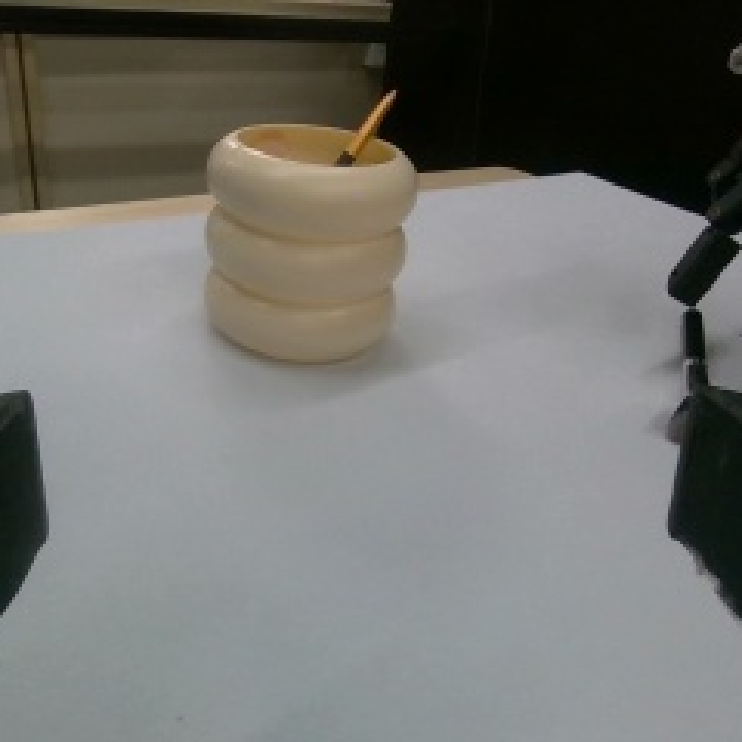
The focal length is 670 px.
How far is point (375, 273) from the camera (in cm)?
32.0
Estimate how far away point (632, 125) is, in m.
1.196
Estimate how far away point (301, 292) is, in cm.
31.2
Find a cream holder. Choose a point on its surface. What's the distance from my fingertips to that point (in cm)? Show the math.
Where the fingertips would meet: at (348, 415), depth ≈ 11.4 cm
Cream holder: at (307, 236), depth ≈ 29.8 cm
Ahead = object depth − fingertip depth = 29.8 − 11.4 = 18.4 cm
Right of the fingertips ≈ -0.2 cm
Down from the fingertips ≈ -6.7 cm
Total distance = √(ahead² + right² + down²) = √(18.4² + (-0.2)² + (-6.7)²) = 19.6 cm
